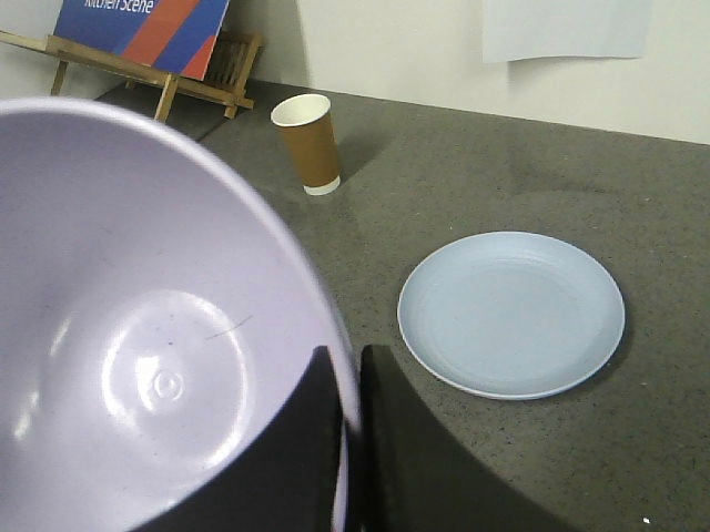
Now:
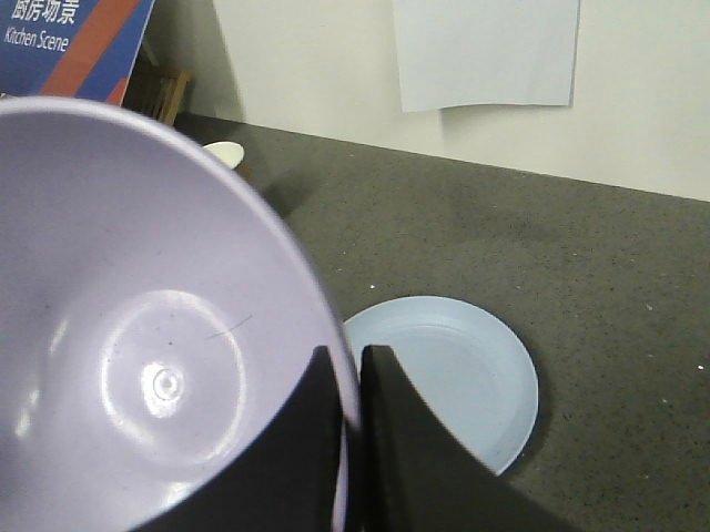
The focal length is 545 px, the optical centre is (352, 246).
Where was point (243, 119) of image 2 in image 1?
[309, 83]
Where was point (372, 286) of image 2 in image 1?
[450, 227]
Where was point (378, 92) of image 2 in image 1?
[450, 52]
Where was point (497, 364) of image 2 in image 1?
[580, 289]
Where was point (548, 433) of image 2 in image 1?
[631, 347]
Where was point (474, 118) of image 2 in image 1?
[545, 75]
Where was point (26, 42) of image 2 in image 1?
[108, 6]
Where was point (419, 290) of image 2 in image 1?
[497, 231]
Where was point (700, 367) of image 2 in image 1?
out of view
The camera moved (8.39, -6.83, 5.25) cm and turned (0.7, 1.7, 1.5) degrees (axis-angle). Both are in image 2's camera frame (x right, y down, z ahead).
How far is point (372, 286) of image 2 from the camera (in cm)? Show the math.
Same point in image 1: (450, 227)
Lens distortion: small
Without the rotation = (450, 227) rotated by (-0.7, -1.7, -1.5) degrees = (433, 231)
Parallax in x = 433 - 372 = 61 px
Pixels from centre = 433 - 352 = 81 px
Depth = (focal length * move right - pixels from centre * move ahead) / parallax = (545 * 8.39 - 81 * 5.25) / 61 = (4572.55 - 425.25) / 61 = 4147.3 / 61 = 68.0 cm
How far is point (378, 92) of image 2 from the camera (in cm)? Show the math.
Same point in image 1: (450, 52)
Lens distortion: small
Without the rotation = (450, 52) rotated by (-0.7, -1.7, -1.5) degrees = (428, 58)
Parallax in x = 428 - 378 = 50 px
Pixels from centre = 428 - 352 = 76 px
Depth = (focal length * move right - pixels from centre * move ahead) / parallax = (545 * 8.39 - 76 * 5.25) / 50 = (4572.55 - 399) / 50 = 4173.55 / 50 = 83.5 cm
